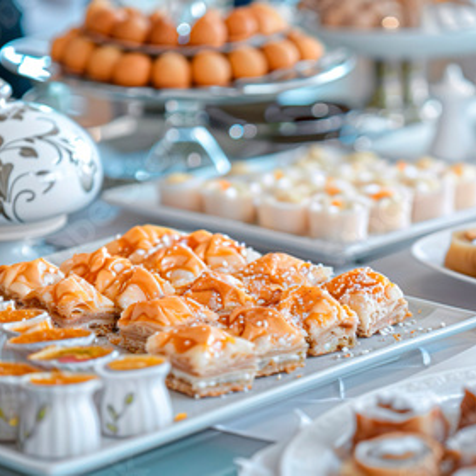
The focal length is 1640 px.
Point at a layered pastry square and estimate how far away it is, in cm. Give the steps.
Location: (204, 359)
Edges: (147, 345), (255, 373)
Span in pixels = √((255 - 147)² + (373 - 345)²) = 112 px
Actual span ≈ 5.9 cm
Depth = focal length × actual span / span in pixels = 1640 × 5.9 / 112 = 86.4 cm
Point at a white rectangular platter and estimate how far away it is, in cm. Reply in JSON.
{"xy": [305, 243], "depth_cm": 114.7}
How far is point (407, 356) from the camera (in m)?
0.95
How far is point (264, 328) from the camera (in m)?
0.89
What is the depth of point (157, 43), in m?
1.37
